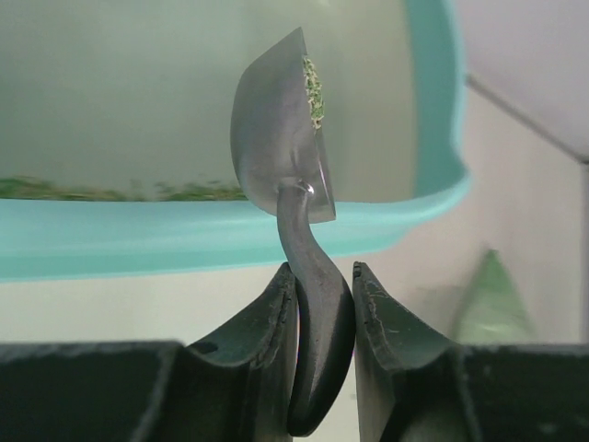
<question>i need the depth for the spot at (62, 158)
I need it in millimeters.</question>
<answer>329 millimeters</answer>
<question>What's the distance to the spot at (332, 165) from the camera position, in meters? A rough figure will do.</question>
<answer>0.46 meters</answer>
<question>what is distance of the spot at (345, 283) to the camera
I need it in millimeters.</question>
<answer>126 millimeters</answer>
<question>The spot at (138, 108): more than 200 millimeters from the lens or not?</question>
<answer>yes</answer>
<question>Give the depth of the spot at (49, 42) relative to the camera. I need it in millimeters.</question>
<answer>325 millimeters</answer>
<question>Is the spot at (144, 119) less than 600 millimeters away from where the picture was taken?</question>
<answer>yes</answer>
